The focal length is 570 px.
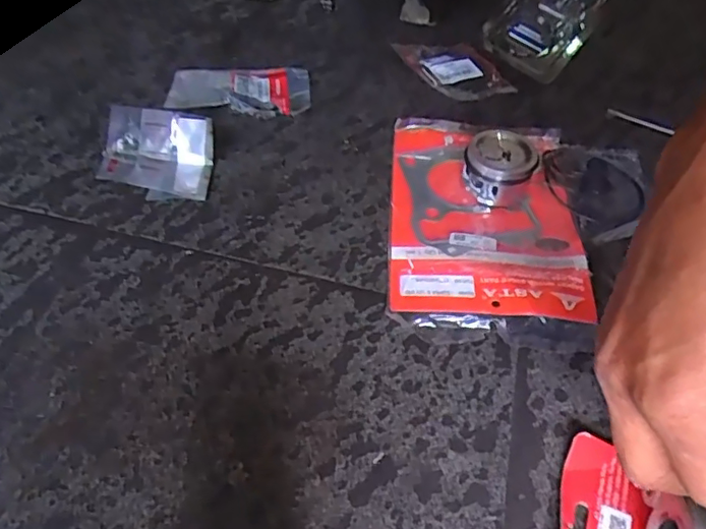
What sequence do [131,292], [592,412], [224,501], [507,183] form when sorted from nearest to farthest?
[224,501] < [592,412] < [131,292] < [507,183]

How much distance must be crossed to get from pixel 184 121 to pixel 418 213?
0.193 meters

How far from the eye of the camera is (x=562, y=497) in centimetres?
30.6

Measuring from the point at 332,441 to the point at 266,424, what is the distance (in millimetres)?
39

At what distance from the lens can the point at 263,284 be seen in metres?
0.388

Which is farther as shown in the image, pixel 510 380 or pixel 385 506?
pixel 510 380

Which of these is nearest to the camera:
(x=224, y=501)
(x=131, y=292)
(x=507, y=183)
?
(x=224, y=501)

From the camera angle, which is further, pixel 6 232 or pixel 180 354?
pixel 6 232

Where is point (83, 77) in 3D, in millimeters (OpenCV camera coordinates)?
(-247, -172, 527)

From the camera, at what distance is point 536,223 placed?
1.423 ft

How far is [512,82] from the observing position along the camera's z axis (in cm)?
55.2

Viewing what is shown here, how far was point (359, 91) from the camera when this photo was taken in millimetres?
528

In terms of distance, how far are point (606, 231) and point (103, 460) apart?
1.211 feet

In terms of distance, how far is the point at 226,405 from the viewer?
1.081ft

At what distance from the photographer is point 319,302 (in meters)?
0.380

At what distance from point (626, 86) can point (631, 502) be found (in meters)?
0.423

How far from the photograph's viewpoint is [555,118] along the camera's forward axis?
520 mm

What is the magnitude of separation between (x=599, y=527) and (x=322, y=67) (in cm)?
44.4

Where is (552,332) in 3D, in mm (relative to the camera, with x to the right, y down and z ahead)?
(130, 44, 371)

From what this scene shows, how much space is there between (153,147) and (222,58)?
6.23 inches

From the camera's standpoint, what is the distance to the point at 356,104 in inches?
20.30

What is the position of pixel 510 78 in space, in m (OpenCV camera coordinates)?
(0.153, -0.181, 0.557)
